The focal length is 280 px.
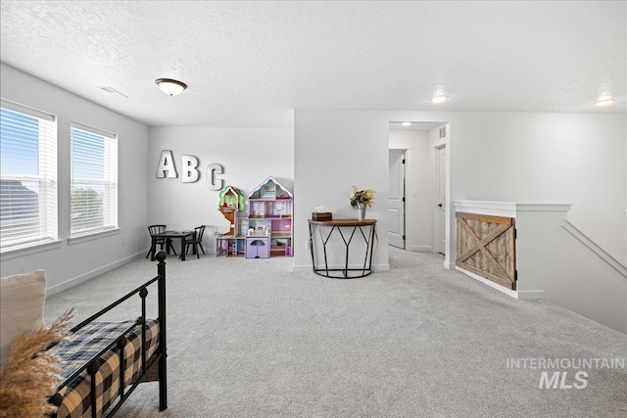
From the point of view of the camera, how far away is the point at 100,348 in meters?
1.27

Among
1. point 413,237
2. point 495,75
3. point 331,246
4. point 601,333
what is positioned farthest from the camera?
point 413,237

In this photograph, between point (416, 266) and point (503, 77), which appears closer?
point (503, 77)

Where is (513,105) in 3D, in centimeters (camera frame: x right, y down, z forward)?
(294, -152, 418)

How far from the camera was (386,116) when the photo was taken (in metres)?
4.41

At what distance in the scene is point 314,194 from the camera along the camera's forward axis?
14.5 feet

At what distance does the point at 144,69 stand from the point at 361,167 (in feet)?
9.90

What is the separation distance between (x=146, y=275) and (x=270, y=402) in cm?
339

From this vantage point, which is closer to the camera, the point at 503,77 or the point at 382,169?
the point at 503,77

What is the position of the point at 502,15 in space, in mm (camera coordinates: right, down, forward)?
(1381, -1420, 2084)

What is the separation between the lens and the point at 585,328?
250 centimetres

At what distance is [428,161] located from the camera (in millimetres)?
5957

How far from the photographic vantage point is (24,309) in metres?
0.81

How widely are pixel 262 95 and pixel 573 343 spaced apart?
4.07m

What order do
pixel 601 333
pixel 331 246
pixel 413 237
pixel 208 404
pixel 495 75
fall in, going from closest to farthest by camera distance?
pixel 208 404
pixel 601 333
pixel 495 75
pixel 331 246
pixel 413 237

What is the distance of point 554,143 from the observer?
4551 millimetres

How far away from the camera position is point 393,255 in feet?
17.9

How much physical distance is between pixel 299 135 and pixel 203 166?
7.92ft

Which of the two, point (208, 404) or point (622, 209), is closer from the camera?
point (208, 404)

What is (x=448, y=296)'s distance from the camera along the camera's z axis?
332 centimetres

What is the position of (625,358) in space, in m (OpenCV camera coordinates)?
(2.24, 1.07, 2.04)

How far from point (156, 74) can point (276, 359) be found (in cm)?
313

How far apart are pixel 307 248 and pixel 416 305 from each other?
1.87 m
